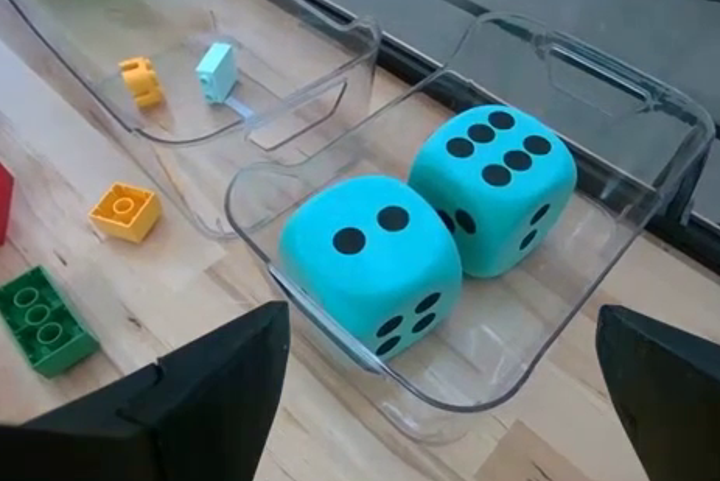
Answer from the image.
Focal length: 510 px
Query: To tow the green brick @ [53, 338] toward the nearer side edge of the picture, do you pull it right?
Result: no
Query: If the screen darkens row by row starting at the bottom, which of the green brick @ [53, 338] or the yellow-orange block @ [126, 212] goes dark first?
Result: the green brick
